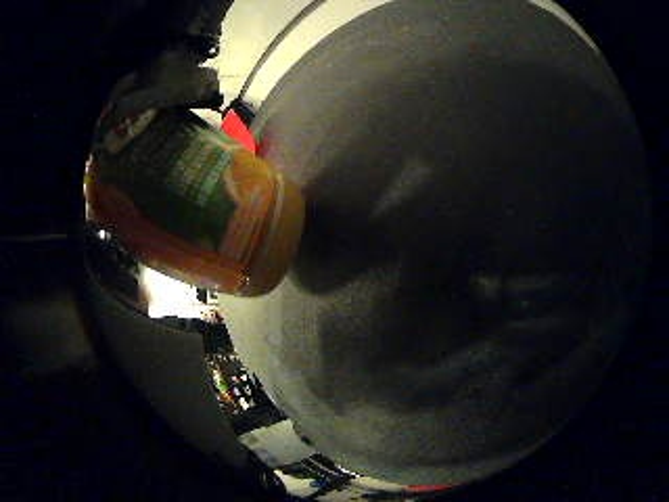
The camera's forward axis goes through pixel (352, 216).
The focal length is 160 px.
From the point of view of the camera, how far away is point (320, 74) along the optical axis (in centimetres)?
18.8

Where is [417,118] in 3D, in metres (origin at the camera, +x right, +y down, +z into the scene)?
(0.027, -0.049, 0.073)

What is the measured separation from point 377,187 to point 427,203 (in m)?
0.026

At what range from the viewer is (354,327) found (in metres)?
0.064

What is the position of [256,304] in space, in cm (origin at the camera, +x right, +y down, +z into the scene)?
(-11.4, 9.6, 12.9)

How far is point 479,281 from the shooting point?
0.141 ft

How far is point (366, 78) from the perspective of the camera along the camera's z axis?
0.110 m

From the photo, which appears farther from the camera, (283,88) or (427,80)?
(283,88)

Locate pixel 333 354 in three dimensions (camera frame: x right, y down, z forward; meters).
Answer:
(-0.017, 0.076, 0.066)

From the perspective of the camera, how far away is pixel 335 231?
84 mm

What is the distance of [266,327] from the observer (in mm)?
110

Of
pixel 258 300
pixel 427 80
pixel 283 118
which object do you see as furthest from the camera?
pixel 283 118

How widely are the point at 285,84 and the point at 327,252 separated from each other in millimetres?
540

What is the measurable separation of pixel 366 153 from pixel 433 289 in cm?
7.4

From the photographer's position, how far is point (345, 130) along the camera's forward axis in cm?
10.3

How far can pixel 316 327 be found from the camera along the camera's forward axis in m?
0.077

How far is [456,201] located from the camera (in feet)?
0.177

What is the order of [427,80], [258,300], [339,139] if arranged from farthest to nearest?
[258,300] → [339,139] → [427,80]

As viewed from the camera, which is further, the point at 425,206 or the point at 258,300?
the point at 258,300

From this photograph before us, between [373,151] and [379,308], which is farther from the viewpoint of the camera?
[373,151]

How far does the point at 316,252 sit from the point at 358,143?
7.0cm

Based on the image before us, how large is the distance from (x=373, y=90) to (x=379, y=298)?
0.435ft

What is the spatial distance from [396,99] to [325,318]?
0.136 metres
